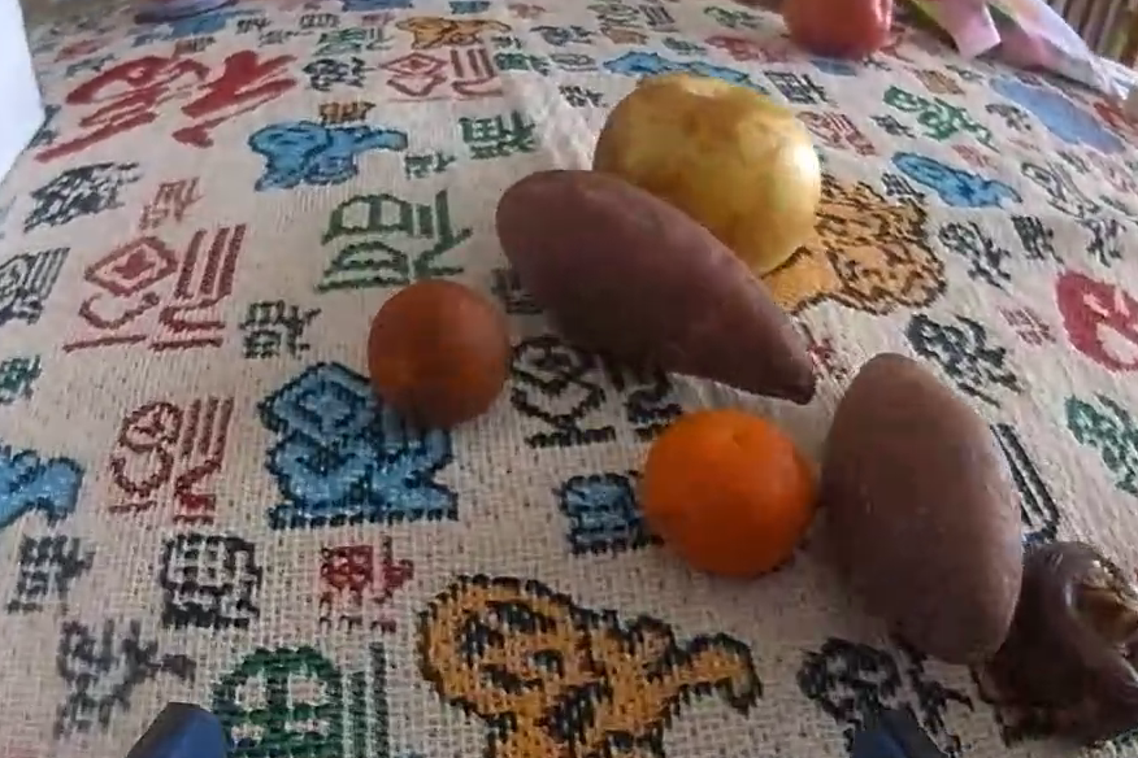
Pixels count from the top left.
[request] What's the camera's distance to the orange seen at column 726, row 493, in cm? Round it.
[reply] It's roughly 15 cm from the lens.
[request] will need to grip the orange seen at column 726, row 493, how wide is it
[cm] Round it.
[reply] 3 cm, roughly.
[request] Width across the small dark reddish fruit seen at column 438, row 342, please. [cm] Round it.
[reply] That'd be about 3 cm.
[request] Say the depth of the small dark reddish fruit seen at column 438, row 342. [cm] Round it.
[reply] 17 cm, roughly.
